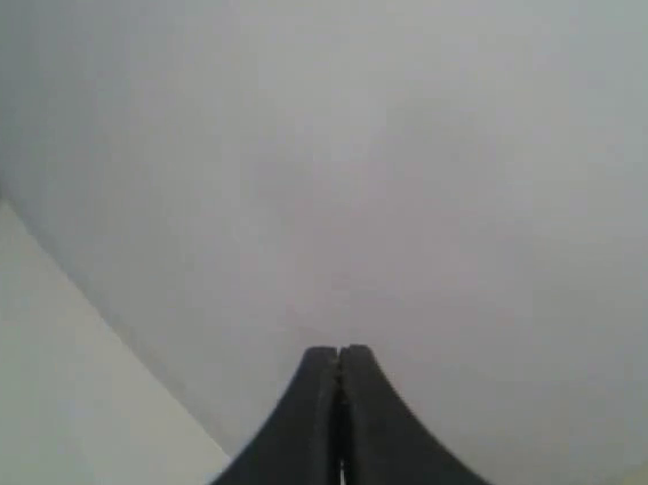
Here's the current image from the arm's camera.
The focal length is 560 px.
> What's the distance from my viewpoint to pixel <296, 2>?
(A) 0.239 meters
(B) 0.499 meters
B
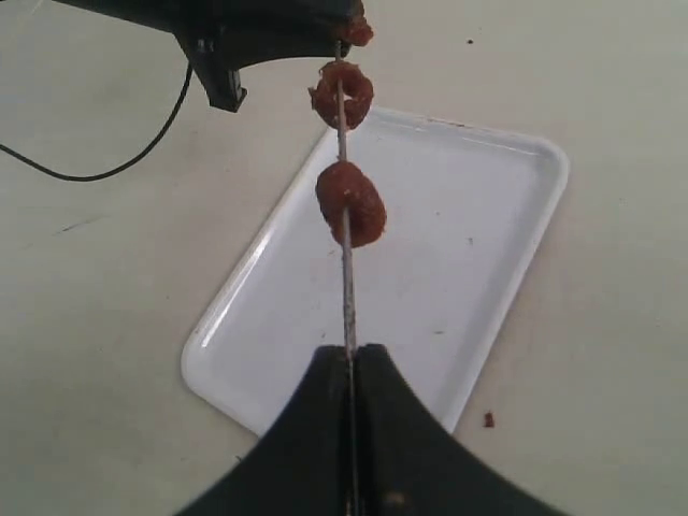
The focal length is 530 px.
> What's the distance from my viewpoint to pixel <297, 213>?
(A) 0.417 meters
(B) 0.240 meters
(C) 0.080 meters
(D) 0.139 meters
A
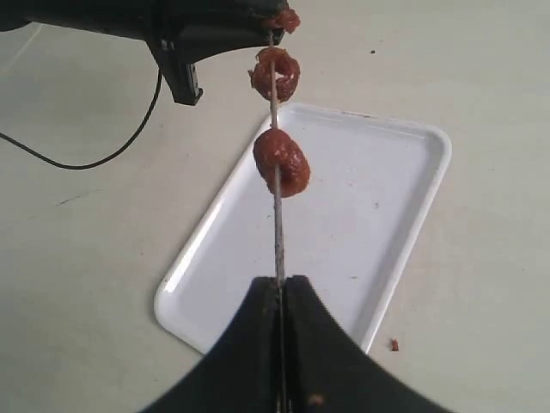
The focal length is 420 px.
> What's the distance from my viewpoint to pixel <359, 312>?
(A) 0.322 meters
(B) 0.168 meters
A
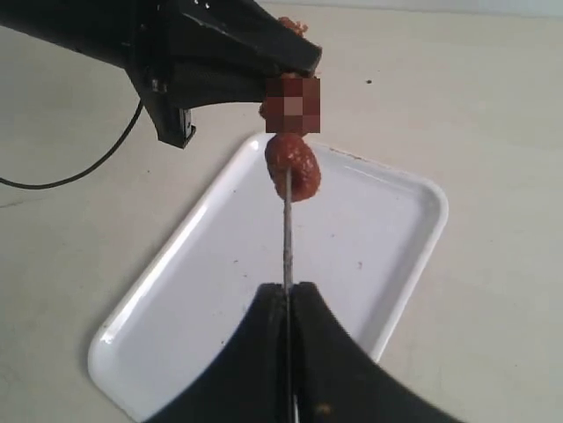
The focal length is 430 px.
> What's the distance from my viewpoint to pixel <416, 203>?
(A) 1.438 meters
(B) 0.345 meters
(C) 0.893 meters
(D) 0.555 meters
B
